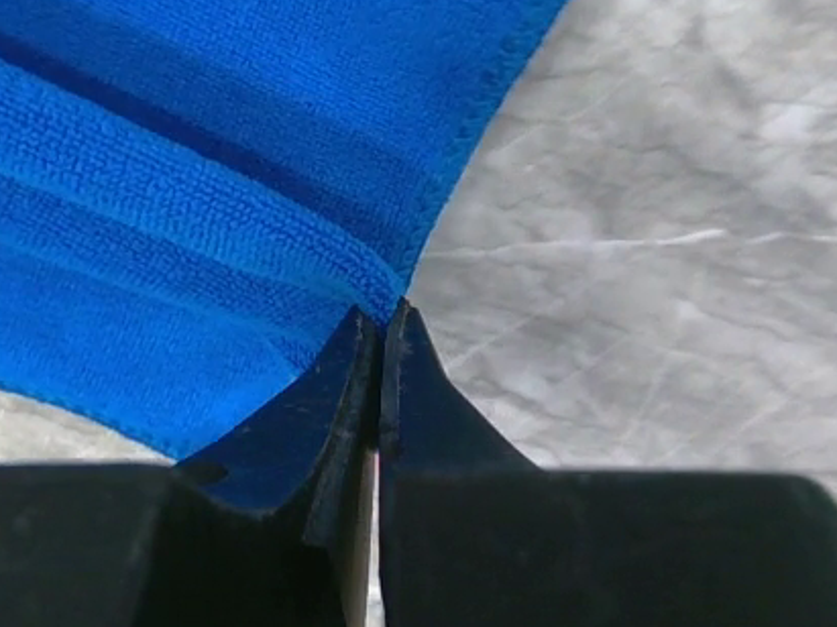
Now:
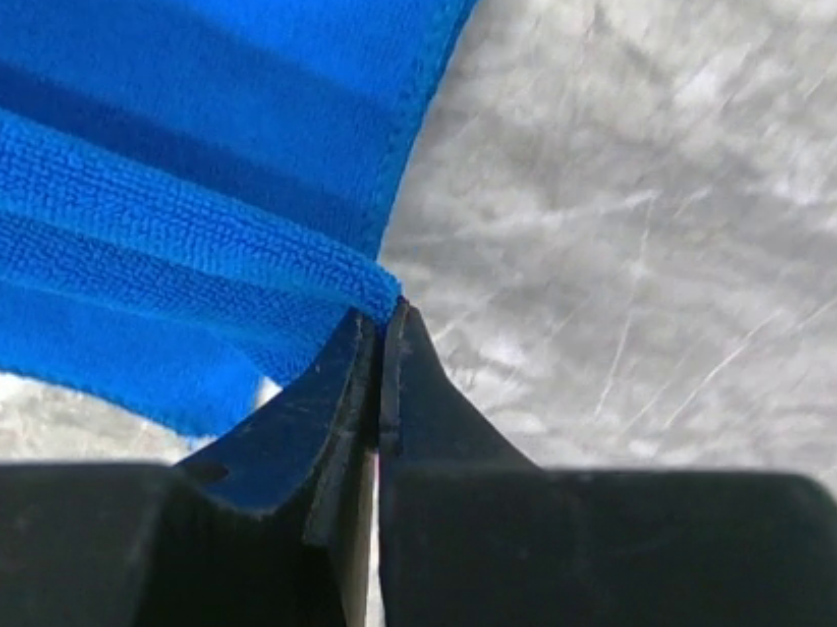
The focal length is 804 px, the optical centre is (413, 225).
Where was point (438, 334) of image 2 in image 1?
[458, 356]
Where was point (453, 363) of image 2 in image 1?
[471, 389]
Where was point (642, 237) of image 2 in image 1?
[697, 276]
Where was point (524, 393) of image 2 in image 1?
[541, 428]
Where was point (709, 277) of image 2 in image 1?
[760, 327]
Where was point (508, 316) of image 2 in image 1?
[537, 345]
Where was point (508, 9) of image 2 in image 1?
[596, 5]
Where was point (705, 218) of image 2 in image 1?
[768, 264]
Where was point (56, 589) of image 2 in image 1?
on the gripper
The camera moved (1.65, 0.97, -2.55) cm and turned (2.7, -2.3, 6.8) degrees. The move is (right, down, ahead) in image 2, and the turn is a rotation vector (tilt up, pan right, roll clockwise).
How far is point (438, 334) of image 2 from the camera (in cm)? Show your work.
In image 1: (458, 356)
Lens distortion: small
With the camera's turn undone = (458, 356) rotated by (-2.7, 2.3, -6.8) degrees = (509, 387)
Disparity in x = 509 - 438 = 71 px
Pixels from centre = 509 - 413 = 96 px
Depth = (focal length × move right - pixels from centre × move ahead) / disparity = (804 × 1.65 - 96 × (-2.55)) / 71 = (1326.6 - (-244.8)) / 71 = 1571.4 / 71 = 22.1 cm
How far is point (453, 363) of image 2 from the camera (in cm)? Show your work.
In image 1: (471, 389)
Lens distortion: small
With the camera's turn undone = (471, 389) rotated by (-2.7, 2.3, -6.8) degrees = (526, 419)
Disparity in x = 526 - 453 = 73 px
Pixels from centre = 526 - 413 = 113 px
Depth = (focal length × move right - pixels from centre × move ahead) / disparity = (804 × 1.65 - 113 × (-2.55)) / 73 = (1326.6 - (-288.15)) / 73 = 1614.75 / 73 = 22.1 cm
